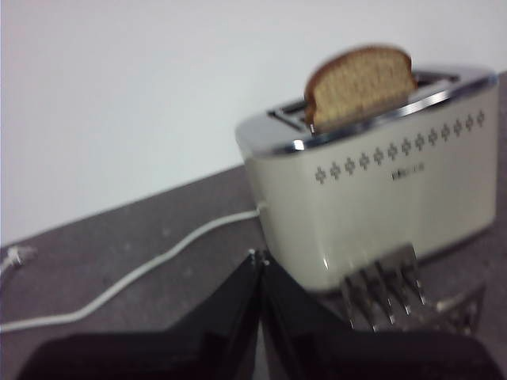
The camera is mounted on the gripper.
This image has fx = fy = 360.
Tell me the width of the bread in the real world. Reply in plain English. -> About 0.054 m, judging by the image.
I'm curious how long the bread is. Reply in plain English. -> It's about 0.099 m long.
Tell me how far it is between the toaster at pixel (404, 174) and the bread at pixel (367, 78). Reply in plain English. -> 0.090 m or so.
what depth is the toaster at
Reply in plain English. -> It's about 0.321 m away.
